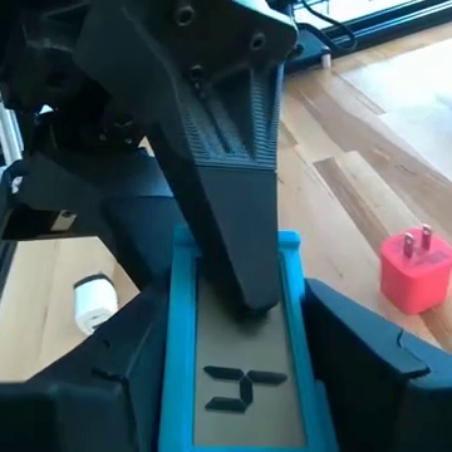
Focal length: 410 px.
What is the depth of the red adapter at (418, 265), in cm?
25.4
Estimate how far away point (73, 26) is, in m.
0.110
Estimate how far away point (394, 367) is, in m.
0.062
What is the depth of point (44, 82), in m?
0.118
